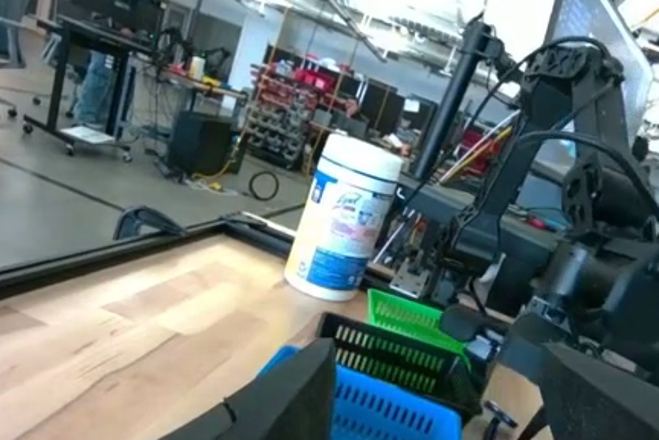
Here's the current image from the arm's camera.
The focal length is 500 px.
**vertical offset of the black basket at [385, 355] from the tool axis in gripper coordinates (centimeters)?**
down: 19.6

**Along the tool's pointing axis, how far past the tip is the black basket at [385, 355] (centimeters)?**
35.6

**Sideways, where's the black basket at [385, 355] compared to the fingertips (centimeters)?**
left: 2.2

